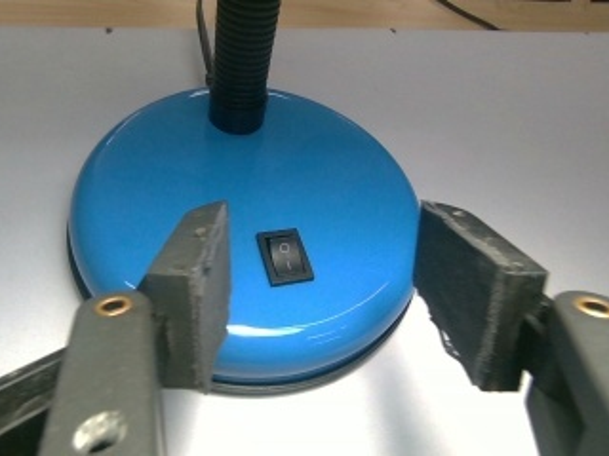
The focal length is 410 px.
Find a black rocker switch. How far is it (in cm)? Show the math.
Position in the image: (284, 257)
Edge pixels: (263, 262), (303, 252)
Size in the image = sqrt((303 - 263)^2 + (262 - 252)^2) = 41 px
Real size: about 1.4 cm
Distance = focal length * real size / size in the image = 410 * 1.4 / 41 = 14.0 cm
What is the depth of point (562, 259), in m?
0.20
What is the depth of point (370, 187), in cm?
16.8
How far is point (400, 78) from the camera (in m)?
0.27
